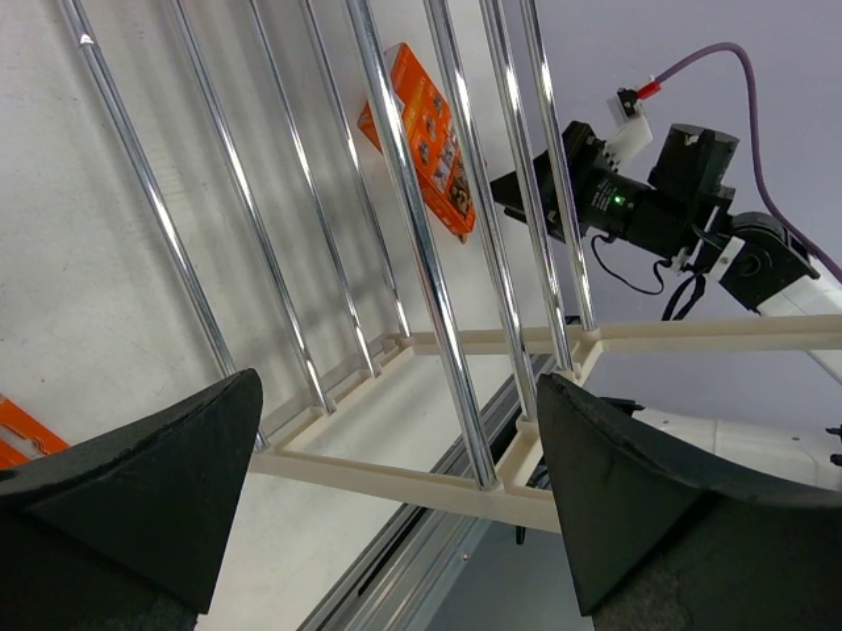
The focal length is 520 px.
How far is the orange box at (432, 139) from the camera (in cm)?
51.5
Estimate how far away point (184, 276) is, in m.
0.30
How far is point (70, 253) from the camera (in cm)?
26.7
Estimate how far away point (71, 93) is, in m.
0.27
